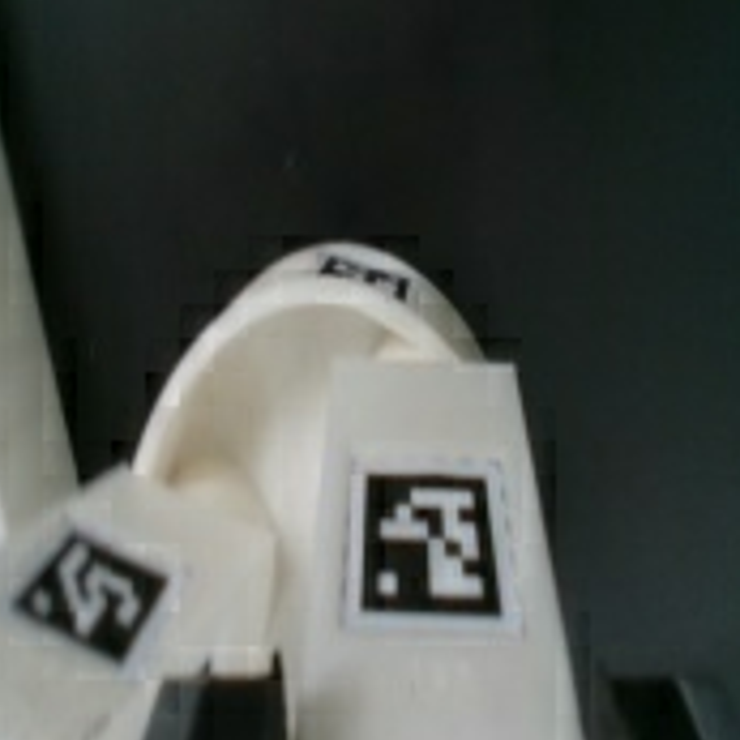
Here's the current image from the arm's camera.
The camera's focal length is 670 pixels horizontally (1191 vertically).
- camera depth of the spot at pixel (335,14): 16.6 cm
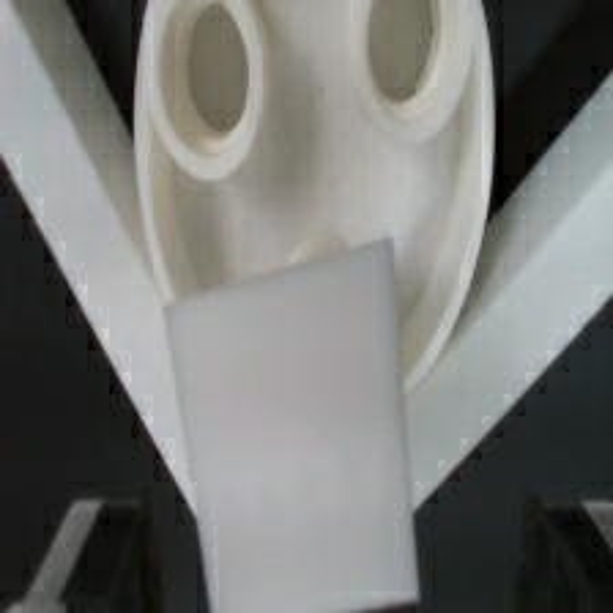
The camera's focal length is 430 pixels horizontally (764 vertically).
- camera depth of the spot at pixel (589,496): 17.4 cm
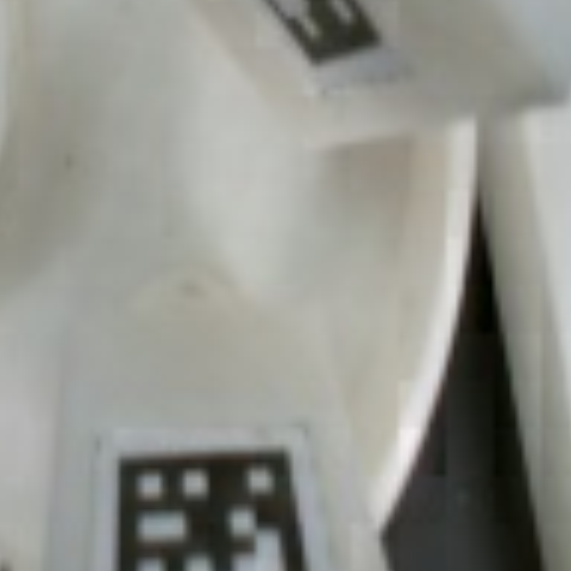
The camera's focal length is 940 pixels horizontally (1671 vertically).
- camera depth of the spot at pixel (258,32): 12.3 cm
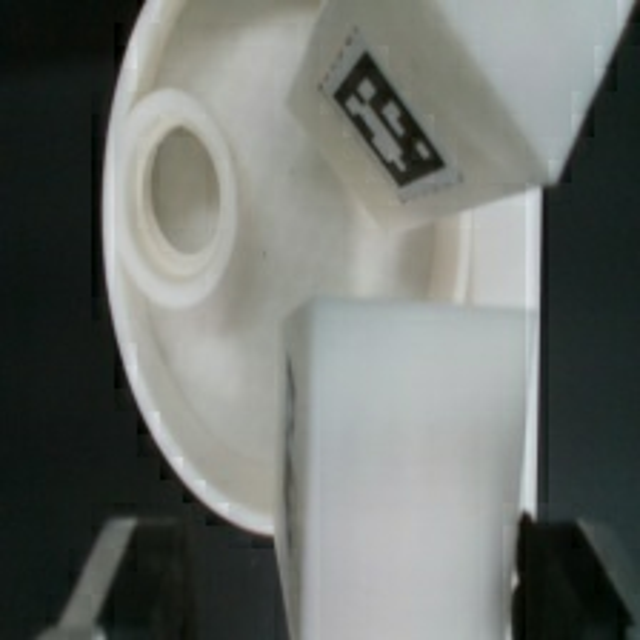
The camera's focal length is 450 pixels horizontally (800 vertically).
- camera depth of the spot at pixel (270,175): 14.2 cm
